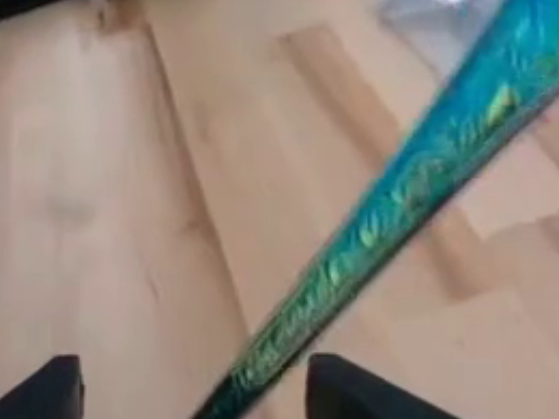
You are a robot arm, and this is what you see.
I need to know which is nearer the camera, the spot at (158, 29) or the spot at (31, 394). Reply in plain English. Between the spot at (31, 394) and the spot at (158, 29), the nearer to the camera turns out to be the spot at (31, 394).
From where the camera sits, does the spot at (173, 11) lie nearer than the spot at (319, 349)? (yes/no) no
